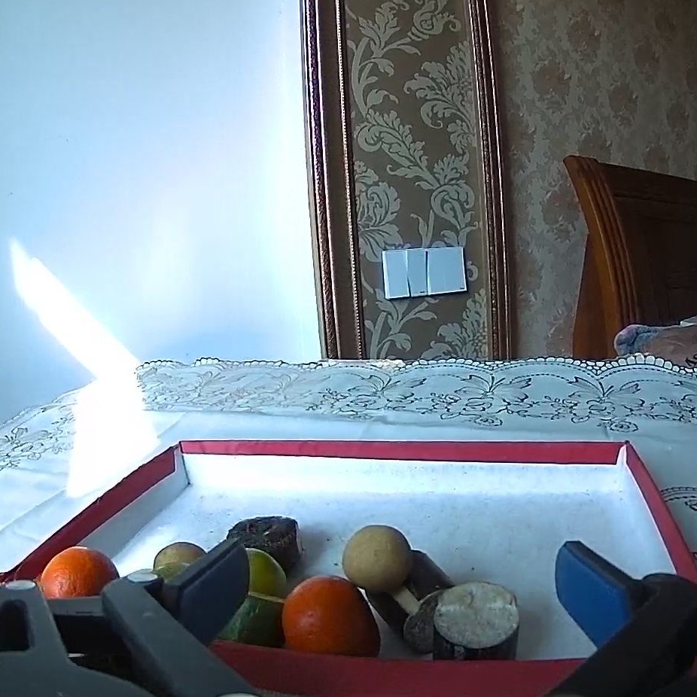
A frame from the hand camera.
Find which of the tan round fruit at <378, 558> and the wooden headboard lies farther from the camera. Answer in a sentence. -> Comparing the tan round fruit at <378, 558> with the wooden headboard, the object at greater depth is the wooden headboard.
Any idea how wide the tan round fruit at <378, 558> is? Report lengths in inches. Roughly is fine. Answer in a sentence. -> The physical width of the tan round fruit at <378, 558> comes out to 1 inch.
